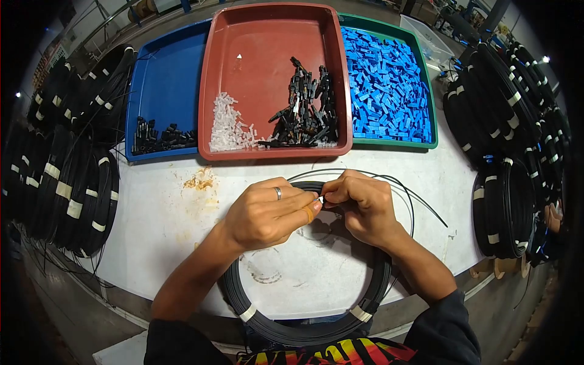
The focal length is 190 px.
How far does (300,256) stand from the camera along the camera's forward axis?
290mm

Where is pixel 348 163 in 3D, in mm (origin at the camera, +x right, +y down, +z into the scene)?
(109, -40, 339)

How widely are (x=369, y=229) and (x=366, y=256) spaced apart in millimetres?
115

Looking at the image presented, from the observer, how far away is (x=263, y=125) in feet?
1.117

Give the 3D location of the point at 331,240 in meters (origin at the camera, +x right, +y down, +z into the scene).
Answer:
(0.068, 0.094, 0.298)

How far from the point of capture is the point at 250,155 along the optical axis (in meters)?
0.314

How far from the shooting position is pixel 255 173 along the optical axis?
1.081 feet

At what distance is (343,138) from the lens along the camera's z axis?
0.315 m

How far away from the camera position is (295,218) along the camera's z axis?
0.193 meters

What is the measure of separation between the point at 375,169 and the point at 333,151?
0.322ft

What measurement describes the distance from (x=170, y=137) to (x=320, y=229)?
0.355 meters

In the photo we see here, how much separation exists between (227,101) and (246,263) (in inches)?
11.80

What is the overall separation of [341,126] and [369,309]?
310mm

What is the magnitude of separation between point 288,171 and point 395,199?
21.0 centimetres

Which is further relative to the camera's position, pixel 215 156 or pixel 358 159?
pixel 358 159

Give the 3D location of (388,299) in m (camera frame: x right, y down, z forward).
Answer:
(0.179, 0.212, 0.261)

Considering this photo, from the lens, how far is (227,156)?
30.8 cm

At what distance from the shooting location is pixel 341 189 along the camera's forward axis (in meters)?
0.208

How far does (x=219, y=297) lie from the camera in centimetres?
26.5
